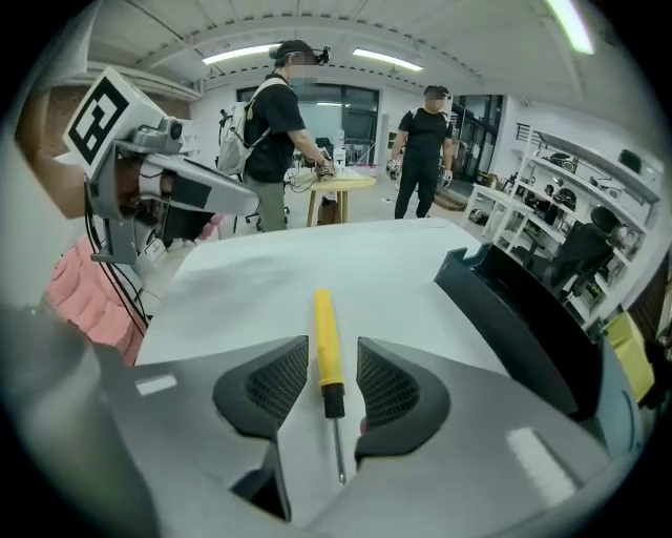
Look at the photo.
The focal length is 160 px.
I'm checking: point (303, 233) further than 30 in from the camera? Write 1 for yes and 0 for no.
0
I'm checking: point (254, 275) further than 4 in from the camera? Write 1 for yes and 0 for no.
1
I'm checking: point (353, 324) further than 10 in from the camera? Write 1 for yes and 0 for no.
0
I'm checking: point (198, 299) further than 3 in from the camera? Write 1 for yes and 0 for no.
1
